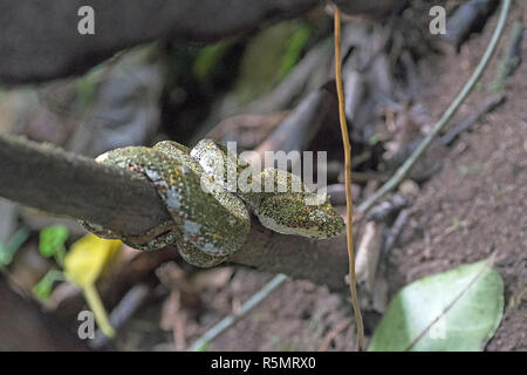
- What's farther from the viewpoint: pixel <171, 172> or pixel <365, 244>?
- Pixel <365, 244> is the farther one.
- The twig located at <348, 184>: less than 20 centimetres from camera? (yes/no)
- no
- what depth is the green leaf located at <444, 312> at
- Looks like 35.7 centimetres.
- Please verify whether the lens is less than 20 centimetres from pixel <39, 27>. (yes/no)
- no
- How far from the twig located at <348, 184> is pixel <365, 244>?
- They're about 8.9 centimetres apart.
